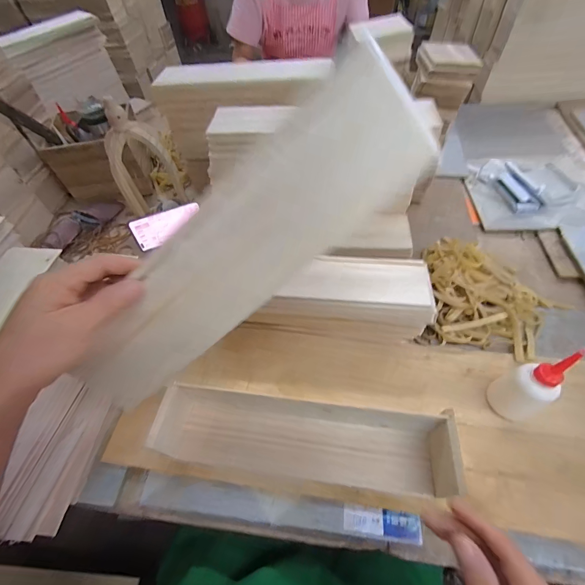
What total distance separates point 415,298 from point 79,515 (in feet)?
3.676

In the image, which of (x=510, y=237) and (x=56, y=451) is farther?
(x=510, y=237)

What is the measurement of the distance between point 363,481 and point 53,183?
1.018 meters

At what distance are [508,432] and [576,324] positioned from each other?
286 mm

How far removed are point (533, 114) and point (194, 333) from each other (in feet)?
4.416

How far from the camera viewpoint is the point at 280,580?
42.5 cm

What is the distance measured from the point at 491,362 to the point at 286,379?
36.2 centimetres

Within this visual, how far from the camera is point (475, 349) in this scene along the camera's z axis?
547 millimetres

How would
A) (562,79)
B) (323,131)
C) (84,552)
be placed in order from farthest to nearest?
(562,79), (84,552), (323,131)

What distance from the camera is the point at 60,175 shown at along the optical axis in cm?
80.5

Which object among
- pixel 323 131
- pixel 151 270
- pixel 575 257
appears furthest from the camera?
pixel 575 257

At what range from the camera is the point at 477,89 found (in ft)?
3.604

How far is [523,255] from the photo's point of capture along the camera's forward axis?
2.285ft

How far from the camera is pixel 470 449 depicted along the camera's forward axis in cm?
45.2

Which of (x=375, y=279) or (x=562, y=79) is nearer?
(x=375, y=279)

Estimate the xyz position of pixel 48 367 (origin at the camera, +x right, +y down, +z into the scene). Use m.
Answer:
(-0.180, 0.055, 0.223)

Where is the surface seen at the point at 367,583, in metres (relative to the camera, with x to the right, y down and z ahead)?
(0.106, 0.413, 0.429)

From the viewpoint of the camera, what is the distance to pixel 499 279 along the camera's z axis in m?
0.594

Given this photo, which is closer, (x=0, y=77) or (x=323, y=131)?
(x=323, y=131)

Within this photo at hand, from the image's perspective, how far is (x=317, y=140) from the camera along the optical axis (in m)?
0.212

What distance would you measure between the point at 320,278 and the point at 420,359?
0.237 m

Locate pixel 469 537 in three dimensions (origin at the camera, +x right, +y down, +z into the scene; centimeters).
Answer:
(13.4, 18.6, 23.0)

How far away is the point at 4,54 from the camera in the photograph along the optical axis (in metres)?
0.714
